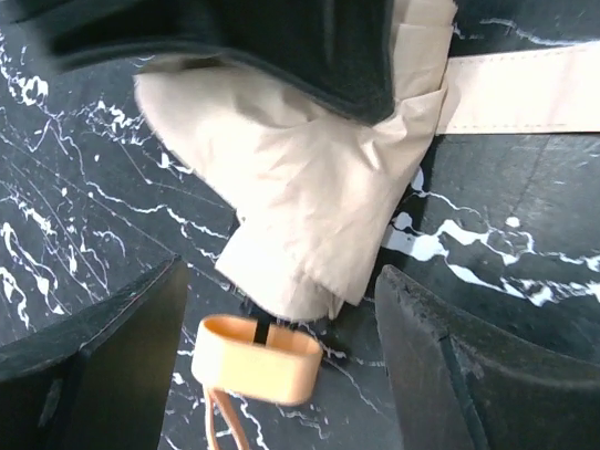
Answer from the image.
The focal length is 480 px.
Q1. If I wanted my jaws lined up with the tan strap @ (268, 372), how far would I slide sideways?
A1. 0.004 meters left.

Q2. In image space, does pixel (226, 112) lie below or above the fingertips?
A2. Above.

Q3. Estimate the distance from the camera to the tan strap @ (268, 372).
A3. 0.191 meters.

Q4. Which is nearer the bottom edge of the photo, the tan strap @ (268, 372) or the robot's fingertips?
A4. The tan strap @ (268, 372).

